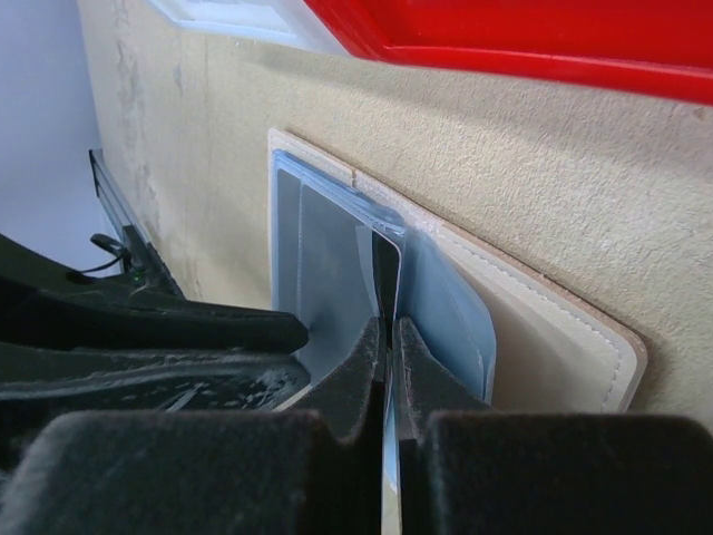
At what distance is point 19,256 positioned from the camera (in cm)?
17.1

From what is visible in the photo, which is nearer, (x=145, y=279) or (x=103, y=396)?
(x=103, y=396)

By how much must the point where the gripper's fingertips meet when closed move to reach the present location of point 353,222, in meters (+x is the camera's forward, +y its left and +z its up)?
(0.008, 0.011, 0.032)

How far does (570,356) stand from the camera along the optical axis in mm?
103

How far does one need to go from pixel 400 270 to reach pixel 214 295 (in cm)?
22.1

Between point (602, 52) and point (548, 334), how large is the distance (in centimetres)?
5.9

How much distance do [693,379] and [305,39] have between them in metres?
0.106

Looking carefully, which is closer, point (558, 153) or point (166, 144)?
point (558, 153)

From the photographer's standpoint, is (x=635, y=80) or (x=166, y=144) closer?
(x=635, y=80)

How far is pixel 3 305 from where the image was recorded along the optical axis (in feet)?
0.539

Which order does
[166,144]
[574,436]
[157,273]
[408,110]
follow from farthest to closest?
[157,273] → [166,144] → [408,110] → [574,436]

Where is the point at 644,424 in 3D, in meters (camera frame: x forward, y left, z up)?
(0.032, -0.020, -0.011)

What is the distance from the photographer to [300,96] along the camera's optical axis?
181mm

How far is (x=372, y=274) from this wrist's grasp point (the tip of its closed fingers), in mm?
17

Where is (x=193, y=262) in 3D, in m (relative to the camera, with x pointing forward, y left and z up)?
(0.361, 0.117, 0.004)

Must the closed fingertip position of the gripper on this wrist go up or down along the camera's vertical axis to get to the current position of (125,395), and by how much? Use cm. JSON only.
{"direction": "down", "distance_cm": 2.1}

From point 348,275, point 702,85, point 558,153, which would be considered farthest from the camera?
point 348,275

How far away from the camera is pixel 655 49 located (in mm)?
76

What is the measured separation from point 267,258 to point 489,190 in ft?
0.482

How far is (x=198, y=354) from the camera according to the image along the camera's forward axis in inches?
6.24

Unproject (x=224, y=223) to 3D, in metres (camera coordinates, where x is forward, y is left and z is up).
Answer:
(0.283, 0.075, 0.025)

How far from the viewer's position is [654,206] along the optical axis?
0.271 feet

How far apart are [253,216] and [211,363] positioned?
10.6 centimetres

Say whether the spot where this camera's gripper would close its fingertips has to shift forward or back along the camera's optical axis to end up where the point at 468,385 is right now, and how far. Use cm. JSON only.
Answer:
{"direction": "back", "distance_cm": 2.0}

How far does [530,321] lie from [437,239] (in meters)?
0.034

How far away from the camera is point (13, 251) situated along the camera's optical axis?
172mm

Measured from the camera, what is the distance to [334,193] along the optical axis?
0.163m
